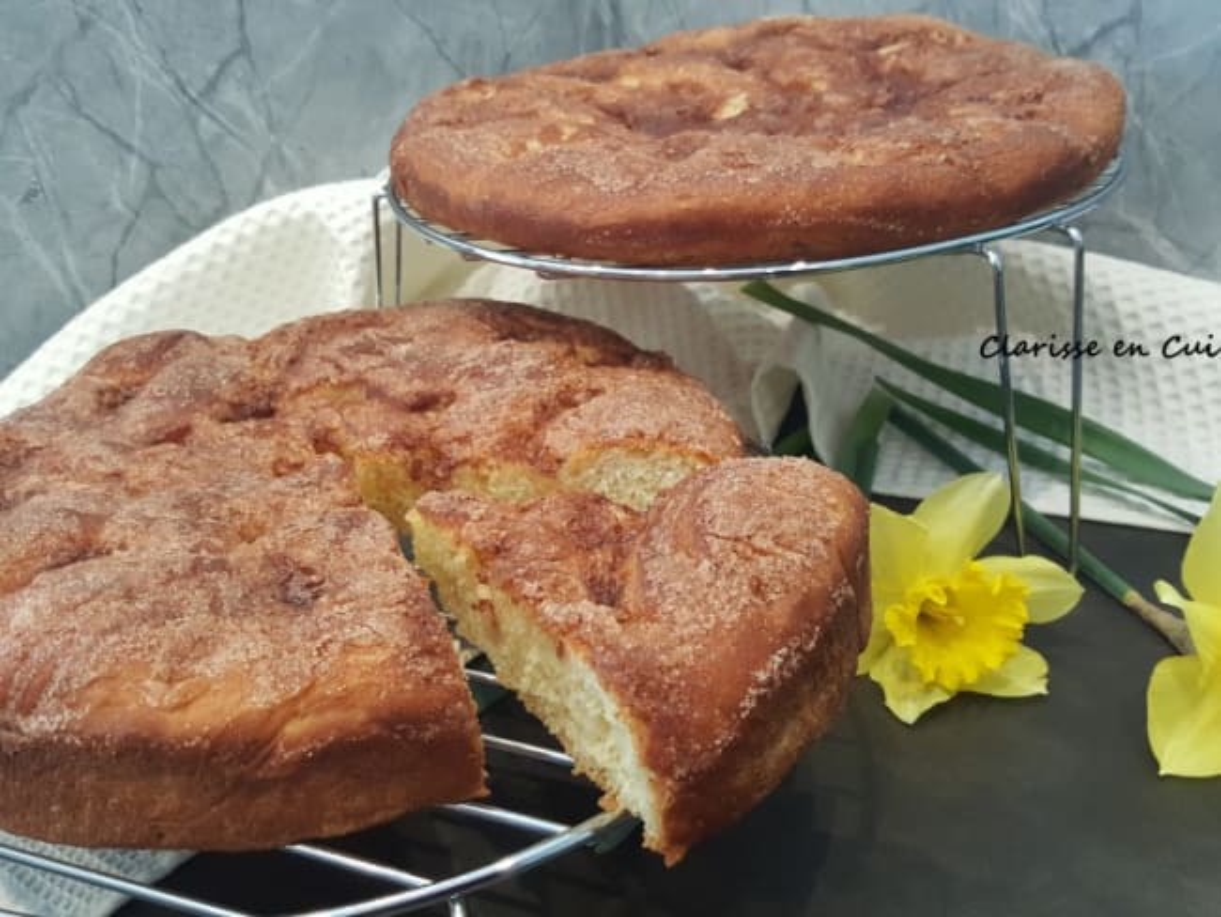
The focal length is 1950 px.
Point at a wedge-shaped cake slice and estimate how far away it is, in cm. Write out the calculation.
Pixel: (667, 628)
Opposite edges: (419, 564), (855, 658)
Size in the image = √((855 - 419)² + (658 - 564)²) = 446 px
True size ≈ 12.2 cm
Distance = focal length · true size / size in the image = 1950 · 12.2 / 446 = 53.3 cm
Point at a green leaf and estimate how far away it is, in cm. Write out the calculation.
Pixel: (994, 401)
Opposite edges: (746, 284), (1208, 495)
Size in the image = √((1208 - 746)² + (495 - 284)²) = 508 px
True size ≈ 18.5 cm
Distance = focal length · true size / size in the image = 1950 · 18.5 / 508 = 71.0 cm
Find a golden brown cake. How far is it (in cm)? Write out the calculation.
Pixel: (763, 145)
Opposite edges: (391, 168), (1118, 117)
Size in the image = √((1118 - 391)² + (168 - 117)²) = 729 px
True size ≈ 24.3 cm
Distance = focal length · true size / size in the image = 1950 · 24.3 / 729 = 65.0 cm
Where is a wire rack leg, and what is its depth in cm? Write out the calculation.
Pixel: (1079, 388)
Opposite edges: (1075, 226), (1075, 572)
Size in the image = 572 - 226 = 346 px
True size ≈ 11.0 cm
Distance = focal length · true size / size in the image = 1950 · 11.0 / 346 = 62.0 cm
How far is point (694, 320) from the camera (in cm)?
79.3
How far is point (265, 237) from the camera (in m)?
0.774
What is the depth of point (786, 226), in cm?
60.6
